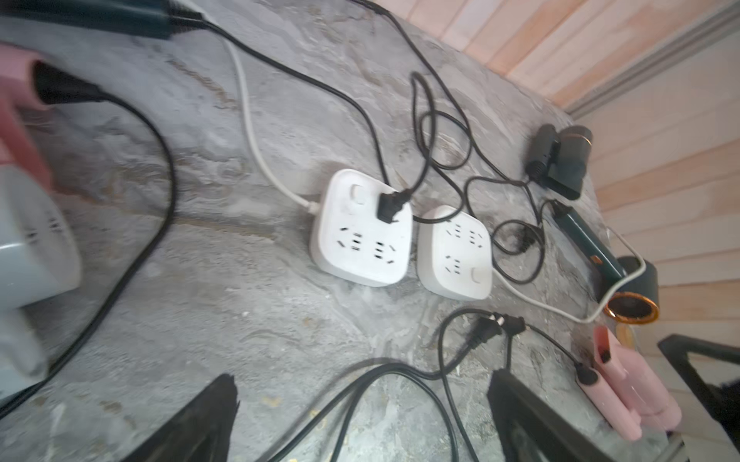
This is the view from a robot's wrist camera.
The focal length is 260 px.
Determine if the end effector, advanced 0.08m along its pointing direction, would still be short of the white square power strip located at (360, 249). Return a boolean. True
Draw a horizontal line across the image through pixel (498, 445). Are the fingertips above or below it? Above.
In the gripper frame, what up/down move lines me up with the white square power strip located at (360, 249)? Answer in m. 0.028m down.
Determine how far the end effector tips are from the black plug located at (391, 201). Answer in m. Around 0.169m.
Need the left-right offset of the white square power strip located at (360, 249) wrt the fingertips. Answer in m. 0.002m left.
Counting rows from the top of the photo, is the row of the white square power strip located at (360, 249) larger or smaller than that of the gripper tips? Smaller.
